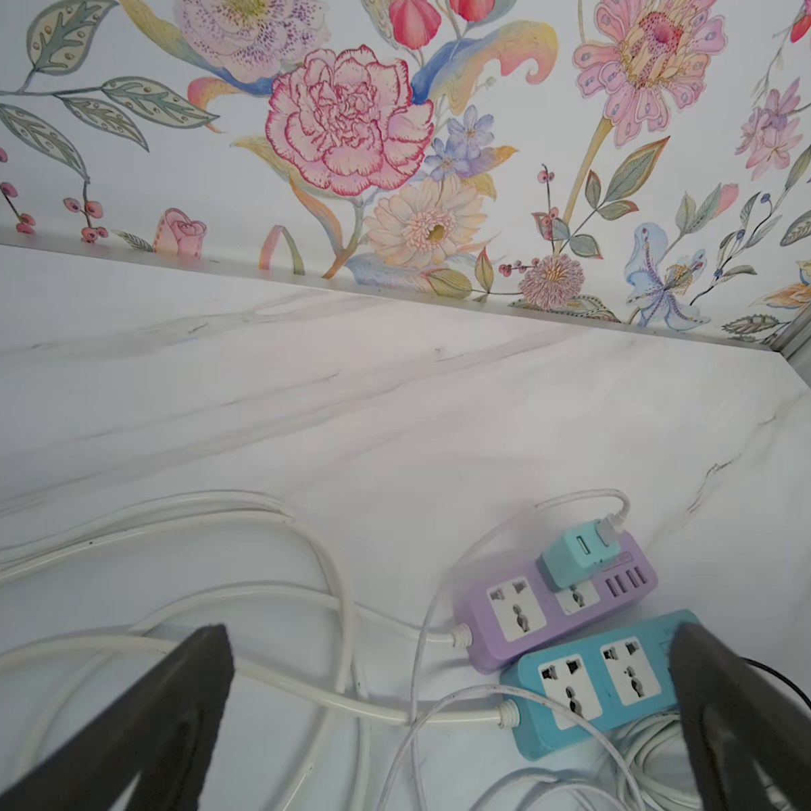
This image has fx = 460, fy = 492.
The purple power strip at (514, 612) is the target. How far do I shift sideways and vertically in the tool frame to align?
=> 0.042 m to the right, then 0.174 m down
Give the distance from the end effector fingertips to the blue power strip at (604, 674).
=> 0.249 m
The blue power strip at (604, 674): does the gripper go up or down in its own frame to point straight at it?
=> down
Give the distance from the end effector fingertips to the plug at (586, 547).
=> 0.229 m
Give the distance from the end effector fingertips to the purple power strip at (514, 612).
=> 0.234 m
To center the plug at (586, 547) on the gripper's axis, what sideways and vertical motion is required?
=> 0.089 m to the right, then 0.133 m down
